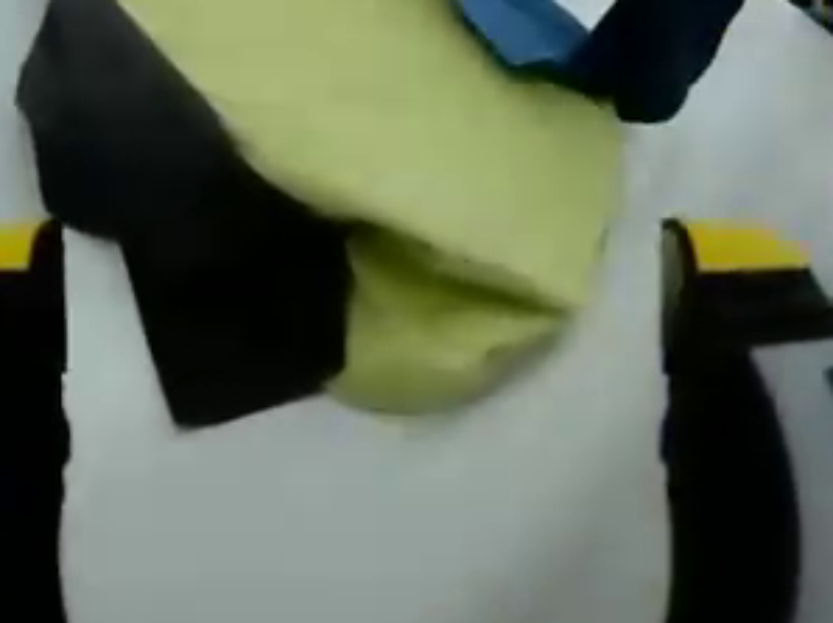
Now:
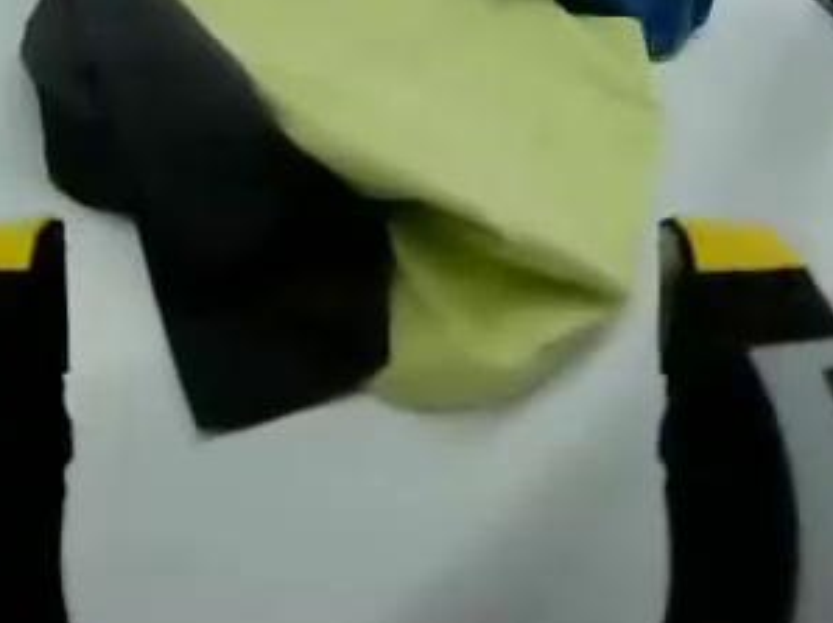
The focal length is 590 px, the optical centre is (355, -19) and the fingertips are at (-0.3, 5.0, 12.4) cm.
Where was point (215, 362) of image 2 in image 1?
[193, 366]
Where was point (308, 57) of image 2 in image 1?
[272, 91]
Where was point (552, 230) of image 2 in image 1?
[499, 247]
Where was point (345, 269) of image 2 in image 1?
[306, 283]
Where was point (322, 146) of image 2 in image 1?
[280, 173]
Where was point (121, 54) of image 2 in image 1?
[104, 95]
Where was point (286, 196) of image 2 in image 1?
[248, 218]
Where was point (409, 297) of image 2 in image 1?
[365, 308]
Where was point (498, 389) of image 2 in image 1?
[450, 394]
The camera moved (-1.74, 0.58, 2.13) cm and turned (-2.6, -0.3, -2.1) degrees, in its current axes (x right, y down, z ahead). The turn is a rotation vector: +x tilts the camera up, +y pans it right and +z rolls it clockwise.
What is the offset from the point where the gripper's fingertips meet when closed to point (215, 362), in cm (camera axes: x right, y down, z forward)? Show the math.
Match in image 1: (193, 366)
Lens distortion: too large to triangulate
Depth by eye ≈ 14.4 cm
Right of the camera ≈ -4.1 cm
Down from the camera ≈ 11.3 cm
From the fingertips = (right, down, depth) − fingertips = (-4.1, 11.3, 14.4) − (-0.3, 5.0, 12.4) = (-3.8, 6.3, 2.0) cm
Between the fingers? no
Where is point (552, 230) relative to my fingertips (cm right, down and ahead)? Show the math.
Match in image 1: (499, 247)
Lens distortion: too large to triangulate
Depth by eye ≈ 17.2 cm
Right of the camera ≈ 6.4 cm
Down from the camera ≈ 8.1 cm
From the fingertips = (right, down, depth) − fingertips = (6.4, 8.1, 17.2) − (-0.3, 5.0, 12.4) = (6.7, 3.1, 4.8) cm
Between the fingers? no
